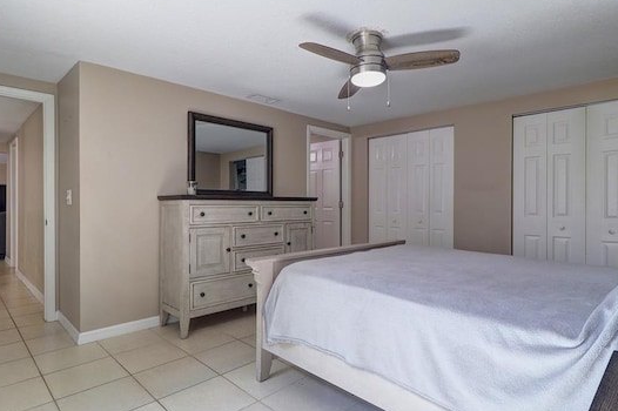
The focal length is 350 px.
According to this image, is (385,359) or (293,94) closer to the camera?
(385,359)

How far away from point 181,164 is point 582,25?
317 cm

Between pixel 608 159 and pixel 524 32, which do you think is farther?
pixel 608 159

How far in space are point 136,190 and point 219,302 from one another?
1198 mm

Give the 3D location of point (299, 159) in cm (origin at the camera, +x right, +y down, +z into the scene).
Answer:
(-12, -58, 442)

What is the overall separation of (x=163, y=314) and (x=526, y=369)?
2.85 m

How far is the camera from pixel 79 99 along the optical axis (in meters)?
2.74

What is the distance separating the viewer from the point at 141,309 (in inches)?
119

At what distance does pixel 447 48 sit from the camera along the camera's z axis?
255 cm

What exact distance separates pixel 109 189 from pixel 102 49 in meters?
1.05

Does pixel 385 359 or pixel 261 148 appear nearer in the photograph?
pixel 385 359

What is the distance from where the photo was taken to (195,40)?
240 centimetres

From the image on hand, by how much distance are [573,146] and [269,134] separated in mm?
3036

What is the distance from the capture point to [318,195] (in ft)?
17.8

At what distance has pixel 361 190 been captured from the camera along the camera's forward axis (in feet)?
16.4

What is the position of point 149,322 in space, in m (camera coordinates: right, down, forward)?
(-1.40, 1.03, 3.07)

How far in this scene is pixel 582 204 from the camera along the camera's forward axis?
10.7 feet

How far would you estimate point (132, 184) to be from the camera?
9.87ft

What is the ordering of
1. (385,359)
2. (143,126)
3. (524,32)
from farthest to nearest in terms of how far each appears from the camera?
(143,126)
(524,32)
(385,359)

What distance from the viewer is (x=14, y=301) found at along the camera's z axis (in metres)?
3.80

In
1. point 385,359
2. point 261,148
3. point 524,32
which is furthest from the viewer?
point 261,148

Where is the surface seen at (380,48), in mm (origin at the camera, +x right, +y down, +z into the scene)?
(487, -1072, 2436)

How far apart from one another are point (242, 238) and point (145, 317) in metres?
1.08
